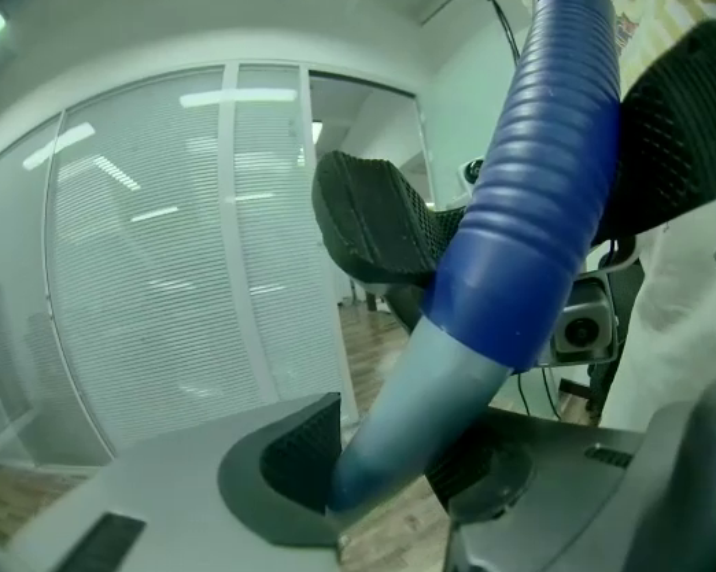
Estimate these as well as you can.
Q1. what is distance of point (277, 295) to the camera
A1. It's about 42.4 inches away.

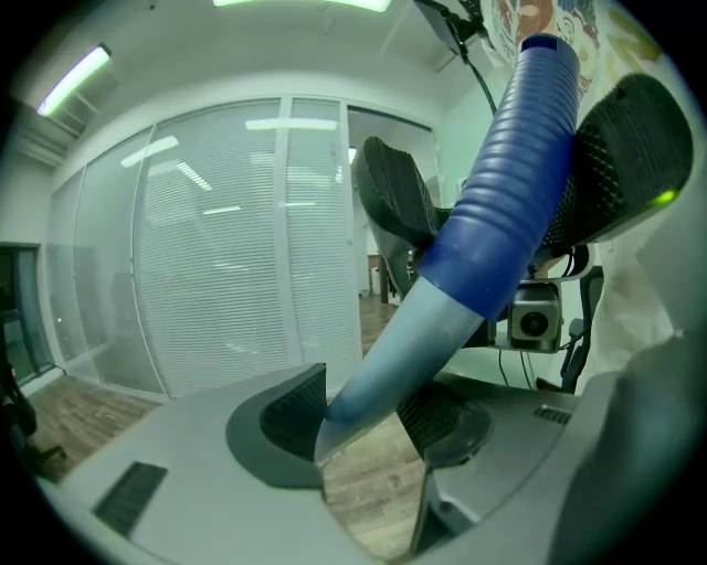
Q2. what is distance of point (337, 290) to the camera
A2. It's about 45.5 inches away.

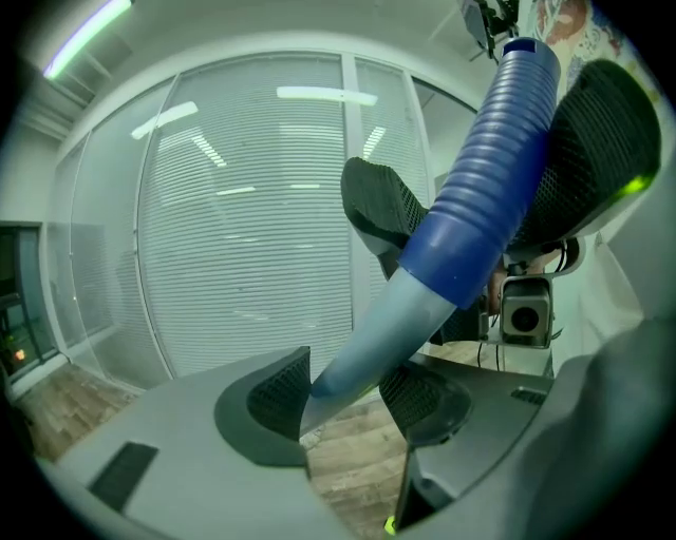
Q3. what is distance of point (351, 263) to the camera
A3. It's about 30.3 inches away.

